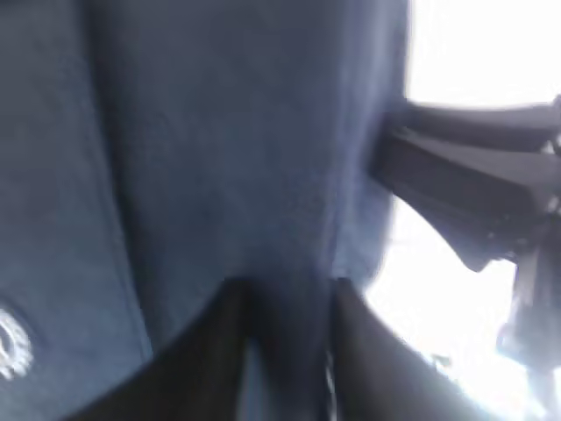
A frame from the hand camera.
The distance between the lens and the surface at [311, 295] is 11.2 cm.
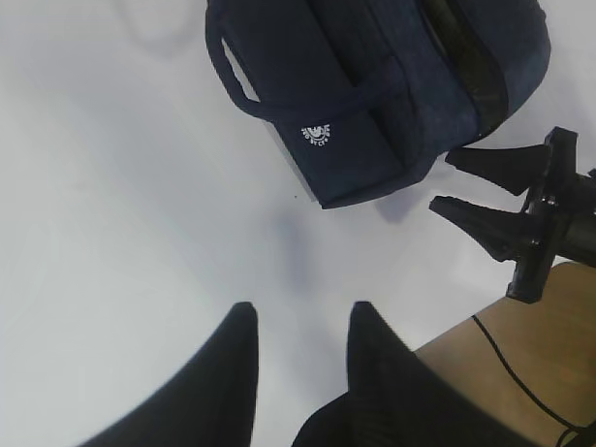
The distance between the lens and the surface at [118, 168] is 42.0 cm.
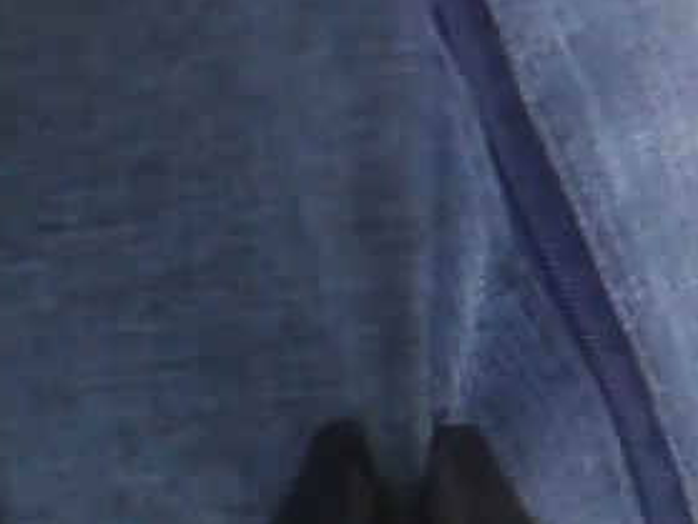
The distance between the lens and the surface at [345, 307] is 11.7 cm.
